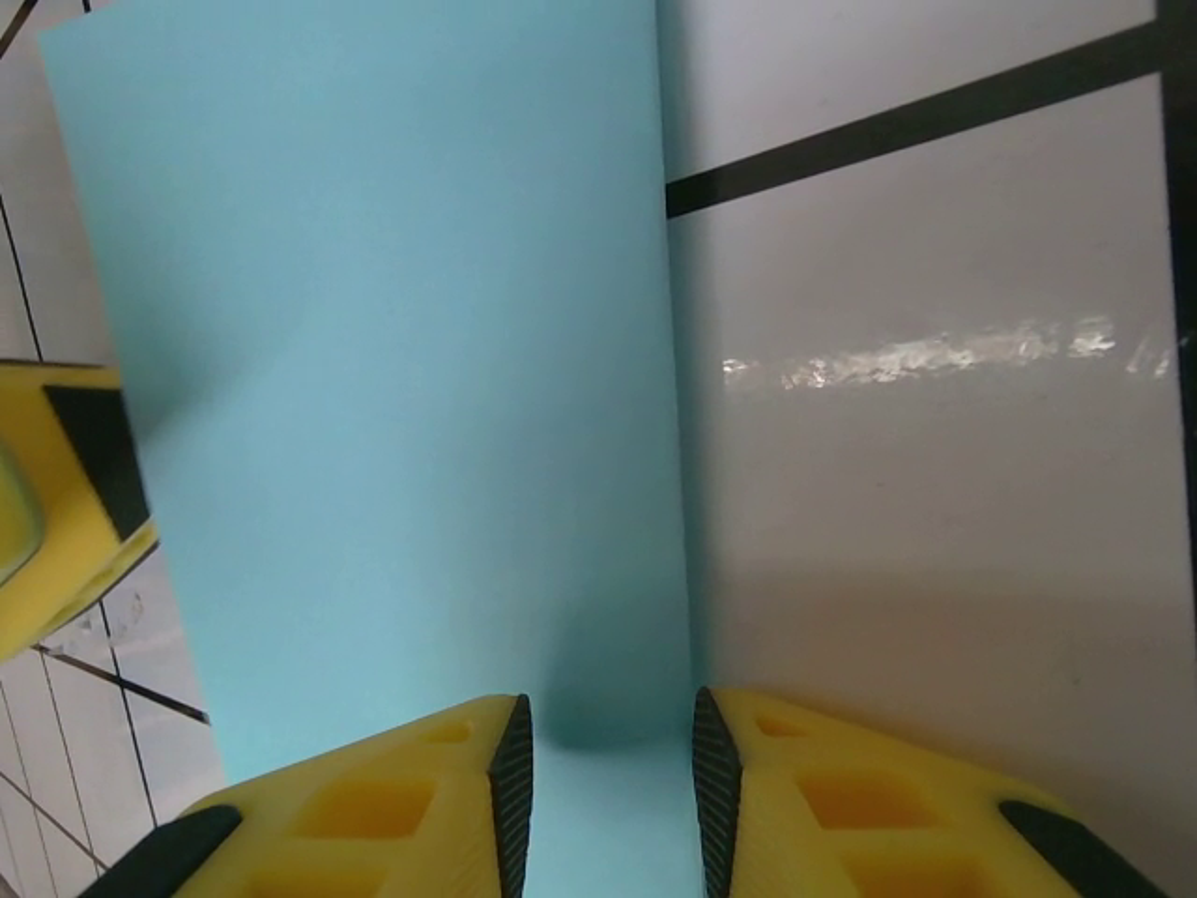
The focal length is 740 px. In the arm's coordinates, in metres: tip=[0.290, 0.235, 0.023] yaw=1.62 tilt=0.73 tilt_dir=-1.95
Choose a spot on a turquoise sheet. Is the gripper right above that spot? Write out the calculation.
Turquoise sheet: at (376, 216)
Going straight down, the gripper lands at: (633, 716)
Gap right in the image ≈ -0.032 m
Gap up in the image ≈ 0.065 m
Image right, in the arm's axes = (cos(yaw), sin(yaw)) = (cos(1.62), sin(1.62)) = (-0.049, 0.999)
Image up, in the arm's axes = (-sin(yaw), cos(yaw)) = (-0.999, -0.049)
Move = gap right × image right + gap up × image up = -0.032 × (-0.049, 0.999) + 0.065 × (-0.999, -0.049) = (-0.063, -0.035) m
New position = tip + move = (0.290, 0.235) + (-0.063, -0.035) = (0.227, 0.200) m
Distance to move = √((-0.063)² + (-0.035)²) = 0.072 m
Lined up (within 0.02 m)? 0.072 ≥ 0.02, so no
